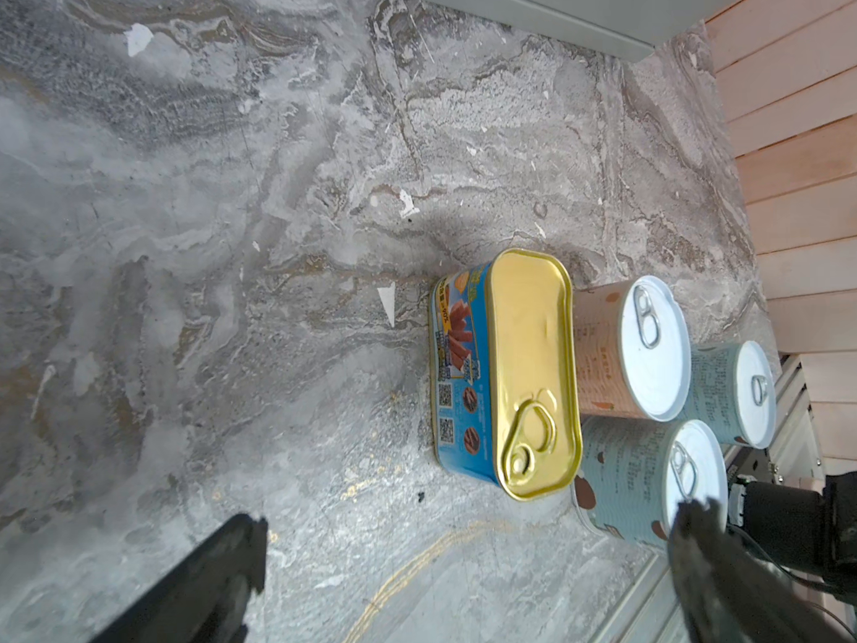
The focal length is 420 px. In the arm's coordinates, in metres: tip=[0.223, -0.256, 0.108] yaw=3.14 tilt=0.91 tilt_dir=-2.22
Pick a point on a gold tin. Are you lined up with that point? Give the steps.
Gold tin: at (530, 373)
Where the gripper would land if lowered straight down: (311, 473)
Gap right in the image ≈ 0.080 m
Gap up in the image ≈ 0.036 m
Image right, in the arm's axes = (cos(yaw), sin(yaw)) = (cos(3.14), sin(3.14)) = (-1.000, 0.002)
Image up, in the arm's axes = (-sin(yaw), cos(yaw)) = (-0.002, -1.000)
Move = gap right × image right + gap up × image up = 0.080 × (-1.000, 0.002) + 0.036 × (-0.002, -1.000) = (-0.080, -0.036) m
New position = tip + move = (0.223, -0.256) + (-0.080, -0.036) = (0.143, -0.292) m
Distance to move = √((-0.080)² + (-0.036)²) = 0.088 m
Lined up (within 0.02 m)? 0.088 ≥ 0.02, so no
